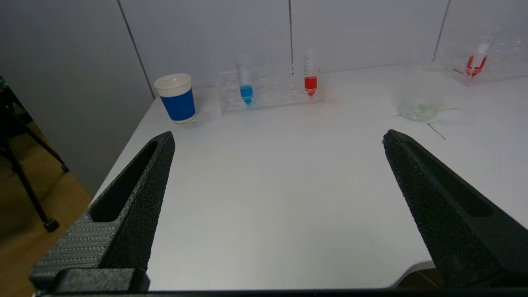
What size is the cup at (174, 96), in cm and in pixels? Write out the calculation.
Real span ≈ 10.9 cm
Endpoints: (171, 75), (179, 123)
Span in the image = √((179 − 171)² + (123 − 75)²) = 49 px
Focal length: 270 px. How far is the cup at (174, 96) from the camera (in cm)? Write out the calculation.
Distance = focal length × real span / span in the image = 270 × 10.9 / 49 = 60.1 cm
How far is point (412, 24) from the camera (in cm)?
66.9
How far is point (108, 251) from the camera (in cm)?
6.6
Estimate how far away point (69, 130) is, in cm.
88.9
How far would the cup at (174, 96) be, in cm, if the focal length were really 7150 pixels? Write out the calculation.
Distance = focal length × real span / span in the image = 7150 × 10.9 / 49 = 1590.5 cm
